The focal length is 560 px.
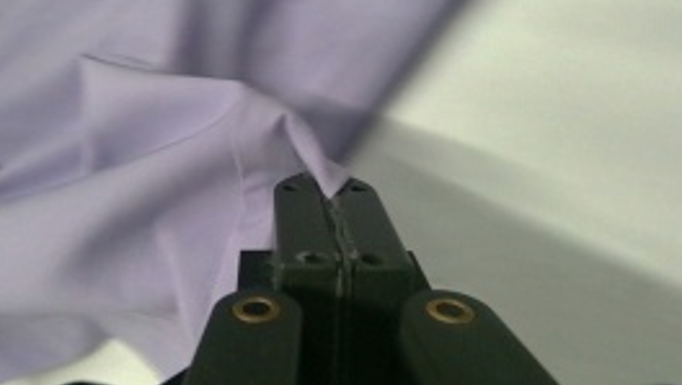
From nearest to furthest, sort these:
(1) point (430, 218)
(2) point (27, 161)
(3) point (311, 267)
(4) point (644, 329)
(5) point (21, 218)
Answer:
1. (3) point (311, 267)
2. (4) point (644, 329)
3. (1) point (430, 218)
4. (5) point (21, 218)
5. (2) point (27, 161)

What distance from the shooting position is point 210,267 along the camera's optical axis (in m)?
0.13

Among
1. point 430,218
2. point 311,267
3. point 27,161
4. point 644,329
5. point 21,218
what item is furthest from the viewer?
point 27,161

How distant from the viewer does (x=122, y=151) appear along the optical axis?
0.15m

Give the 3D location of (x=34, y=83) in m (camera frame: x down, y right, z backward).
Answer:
(-0.041, -0.114, -0.195)

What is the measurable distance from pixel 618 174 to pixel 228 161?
0.08 meters

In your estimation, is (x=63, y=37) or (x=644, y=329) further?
(x=63, y=37)

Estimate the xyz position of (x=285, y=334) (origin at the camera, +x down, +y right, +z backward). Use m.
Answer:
(0.017, -0.007, -0.066)

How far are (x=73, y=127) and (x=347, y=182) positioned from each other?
0.403 ft

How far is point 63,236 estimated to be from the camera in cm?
14.1

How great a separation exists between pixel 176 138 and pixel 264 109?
1.41 inches

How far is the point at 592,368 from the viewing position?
0.11 metres

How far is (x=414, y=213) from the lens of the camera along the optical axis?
0.13m

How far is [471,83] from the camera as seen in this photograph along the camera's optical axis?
13.9cm

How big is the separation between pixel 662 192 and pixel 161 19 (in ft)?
0.45

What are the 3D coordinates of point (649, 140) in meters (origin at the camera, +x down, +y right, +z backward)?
(-0.010, 0.060, -0.119)

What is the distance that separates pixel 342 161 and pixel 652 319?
67 mm

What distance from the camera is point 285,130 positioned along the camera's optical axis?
0.389ft

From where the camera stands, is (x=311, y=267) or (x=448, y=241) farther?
(x=448, y=241)

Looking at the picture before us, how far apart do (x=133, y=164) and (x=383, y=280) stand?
88 mm

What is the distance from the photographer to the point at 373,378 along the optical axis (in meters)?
0.08

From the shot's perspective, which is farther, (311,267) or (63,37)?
(63,37)

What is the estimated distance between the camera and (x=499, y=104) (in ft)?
0.44
